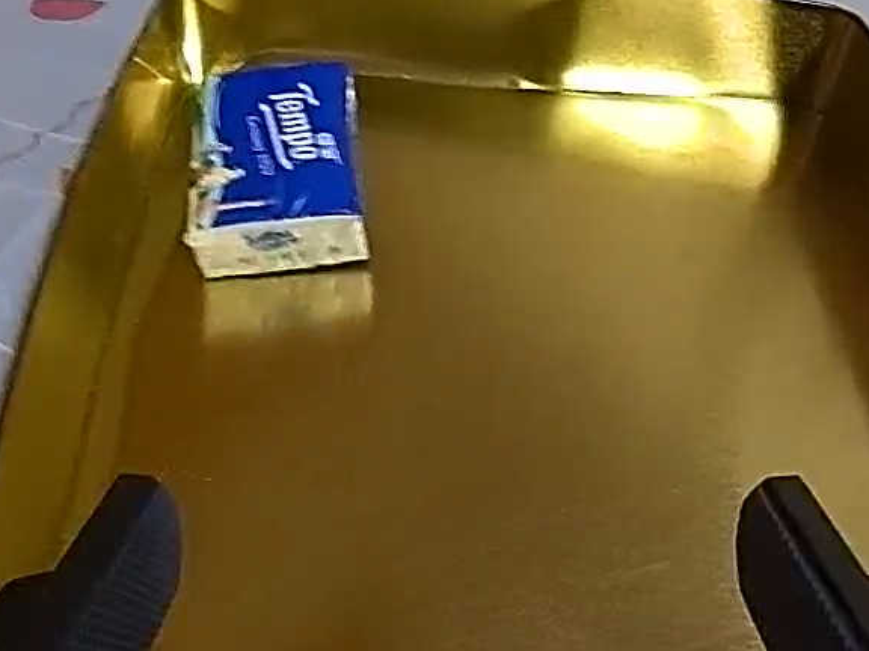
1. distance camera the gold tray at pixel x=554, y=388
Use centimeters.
Roughly 26.9cm.
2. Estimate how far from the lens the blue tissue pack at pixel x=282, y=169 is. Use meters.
0.281m from the camera.
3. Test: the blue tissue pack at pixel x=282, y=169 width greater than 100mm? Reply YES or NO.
NO
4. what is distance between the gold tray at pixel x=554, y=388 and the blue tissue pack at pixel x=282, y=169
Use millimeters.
Just about 105mm.
